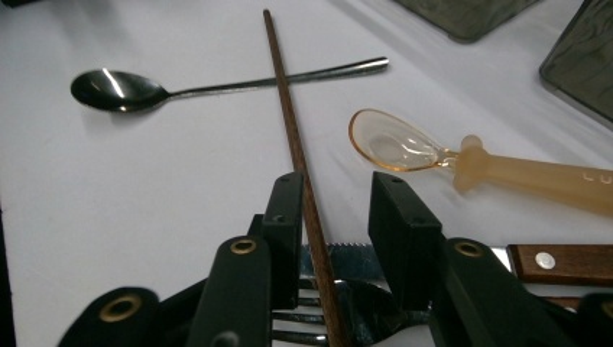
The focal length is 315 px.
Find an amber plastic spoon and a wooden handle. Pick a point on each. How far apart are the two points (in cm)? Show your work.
Amber plastic spoon: pixel (405, 145), depth ≈ 15.1 cm
Wooden handle: pixel (557, 263), depth ≈ 11.0 cm
Offset in the image plane ≈ 6.1 cm
Depth offset = 15.1 − 11.0 = 4.1 cm
Total distance = √(offset in the image plane² + depth offset²) = √(6.1² + 4.1²) = 7.3 cm
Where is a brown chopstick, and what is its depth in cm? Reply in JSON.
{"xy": [285, 94], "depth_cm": 17.8}
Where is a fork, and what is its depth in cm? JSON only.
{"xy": [360, 311], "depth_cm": 11.6}
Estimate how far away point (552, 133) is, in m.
0.144
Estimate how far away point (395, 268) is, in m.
0.076
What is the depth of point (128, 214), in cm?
15.6
